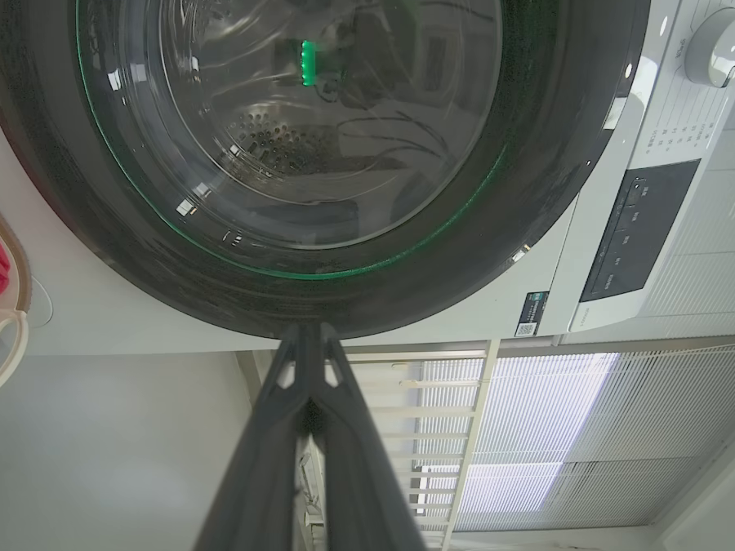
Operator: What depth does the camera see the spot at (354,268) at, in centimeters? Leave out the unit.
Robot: 43.9
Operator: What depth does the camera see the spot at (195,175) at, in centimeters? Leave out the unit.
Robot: 39.2
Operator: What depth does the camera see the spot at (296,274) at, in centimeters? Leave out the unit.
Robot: 43.0
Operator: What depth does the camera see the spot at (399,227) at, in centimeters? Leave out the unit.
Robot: 42.6
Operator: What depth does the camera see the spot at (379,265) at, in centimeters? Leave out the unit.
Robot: 43.4
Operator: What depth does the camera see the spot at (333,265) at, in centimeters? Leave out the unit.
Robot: 44.0
